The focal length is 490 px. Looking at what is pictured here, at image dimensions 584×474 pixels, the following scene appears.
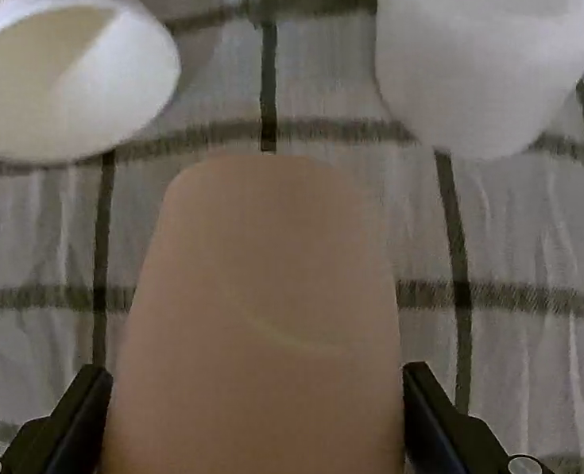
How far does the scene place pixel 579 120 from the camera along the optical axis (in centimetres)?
15.1

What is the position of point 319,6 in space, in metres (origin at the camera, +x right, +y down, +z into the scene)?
(0.012, -0.087, 0.171)

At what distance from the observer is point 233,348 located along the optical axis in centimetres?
8.6

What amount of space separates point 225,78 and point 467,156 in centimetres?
8.9

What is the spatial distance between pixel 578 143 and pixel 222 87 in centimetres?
13.0

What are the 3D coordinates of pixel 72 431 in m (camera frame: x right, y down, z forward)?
(-0.042, 0.038, 0.082)

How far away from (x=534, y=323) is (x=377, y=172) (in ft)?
0.23

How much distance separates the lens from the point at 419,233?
0.15 m

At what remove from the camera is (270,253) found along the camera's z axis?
9.4 cm

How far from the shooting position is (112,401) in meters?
0.10

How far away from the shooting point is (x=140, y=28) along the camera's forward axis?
0.13 metres

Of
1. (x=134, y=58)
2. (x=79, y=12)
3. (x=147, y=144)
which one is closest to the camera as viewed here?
(x=79, y=12)

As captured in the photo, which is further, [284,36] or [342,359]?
[284,36]

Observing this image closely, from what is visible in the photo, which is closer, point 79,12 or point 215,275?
point 215,275

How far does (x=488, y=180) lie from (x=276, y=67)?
8.3 centimetres

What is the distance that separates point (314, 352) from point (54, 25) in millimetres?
110

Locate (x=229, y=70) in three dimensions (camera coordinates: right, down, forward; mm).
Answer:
(-22, -61, 171)

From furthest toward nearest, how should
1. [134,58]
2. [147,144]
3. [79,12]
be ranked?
[147,144], [134,58], [79,12]

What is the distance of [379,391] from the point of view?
0.304 feet

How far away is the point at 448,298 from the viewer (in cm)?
14.5

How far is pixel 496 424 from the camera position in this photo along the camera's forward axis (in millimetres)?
136

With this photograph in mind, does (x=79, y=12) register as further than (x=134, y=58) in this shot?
No

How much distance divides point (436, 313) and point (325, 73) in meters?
0.09
